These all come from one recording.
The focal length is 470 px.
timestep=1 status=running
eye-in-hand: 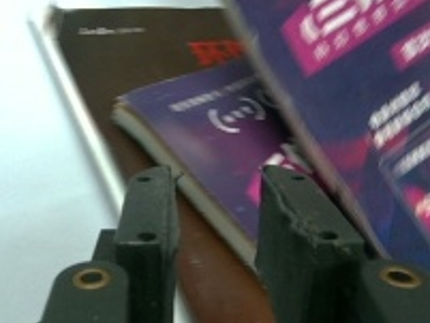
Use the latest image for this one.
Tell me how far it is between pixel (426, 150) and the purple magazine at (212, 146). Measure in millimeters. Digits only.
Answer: 78
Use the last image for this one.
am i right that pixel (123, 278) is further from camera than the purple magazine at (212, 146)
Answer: No.
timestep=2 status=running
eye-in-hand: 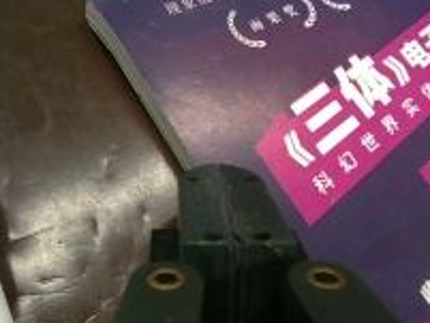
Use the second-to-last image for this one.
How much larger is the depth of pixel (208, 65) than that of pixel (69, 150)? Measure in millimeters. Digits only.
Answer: 56
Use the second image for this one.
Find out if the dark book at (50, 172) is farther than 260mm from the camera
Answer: No.
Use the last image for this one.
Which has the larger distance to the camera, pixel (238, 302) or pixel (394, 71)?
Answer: pixel (394, 71)
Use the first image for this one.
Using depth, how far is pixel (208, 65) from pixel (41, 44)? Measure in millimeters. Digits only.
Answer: 81
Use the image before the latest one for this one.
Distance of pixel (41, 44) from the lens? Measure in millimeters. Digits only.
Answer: 213
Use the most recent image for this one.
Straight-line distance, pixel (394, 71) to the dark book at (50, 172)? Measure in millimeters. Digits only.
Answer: 107
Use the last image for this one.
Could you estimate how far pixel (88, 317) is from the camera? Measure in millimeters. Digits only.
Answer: 98
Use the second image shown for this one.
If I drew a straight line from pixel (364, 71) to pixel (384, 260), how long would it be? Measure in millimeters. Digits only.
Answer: 57
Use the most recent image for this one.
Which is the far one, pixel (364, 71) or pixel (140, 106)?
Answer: pixel (364, 71)
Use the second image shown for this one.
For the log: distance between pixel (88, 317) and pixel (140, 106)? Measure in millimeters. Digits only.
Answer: 56
